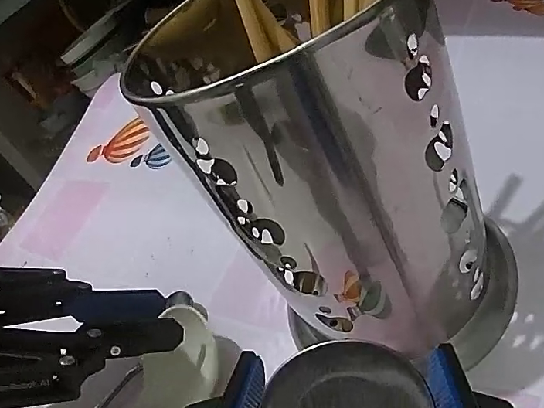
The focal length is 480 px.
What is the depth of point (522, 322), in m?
0.209
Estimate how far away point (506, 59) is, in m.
0.327
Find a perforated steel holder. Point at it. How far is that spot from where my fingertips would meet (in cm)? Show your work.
Where the fingertips would meet: at (347, 377), depth ≈ 12.9 cm
Perforated steel holder: at (329, 152), depth ≈ 11.4 cm
Forward = object depth − fingertip depth = 11.4 − 12.9 = -1.5 cm
Right of the fingertips ≈ -0.5 cm
Down from the fingertips ≈ -5.9 cm
Distance = √(forward² + right² + down²) = √((-1.5)² + (-0.5)² + (-5.9)²) = 6.1 cm
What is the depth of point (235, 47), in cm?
16.7
